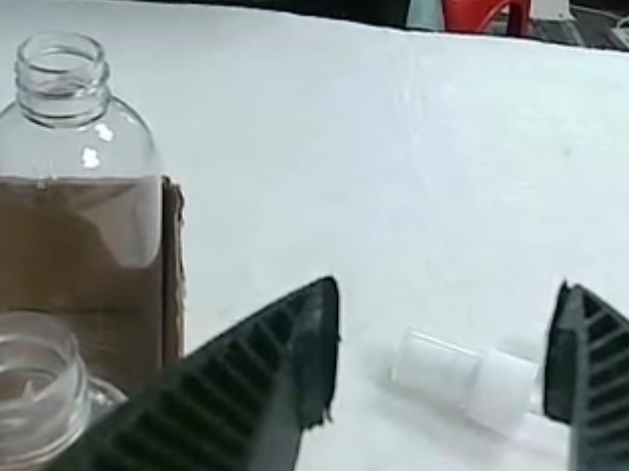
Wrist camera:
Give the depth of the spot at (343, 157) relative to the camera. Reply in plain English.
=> Maybe 0.414 m.
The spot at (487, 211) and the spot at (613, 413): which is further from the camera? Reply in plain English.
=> That would be the spot at (487, 211).
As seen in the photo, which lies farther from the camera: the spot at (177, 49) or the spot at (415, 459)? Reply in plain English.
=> The spot at (177, 49).
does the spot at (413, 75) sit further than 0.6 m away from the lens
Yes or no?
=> no
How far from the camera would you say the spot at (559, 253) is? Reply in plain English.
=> It's 0.381 m away.
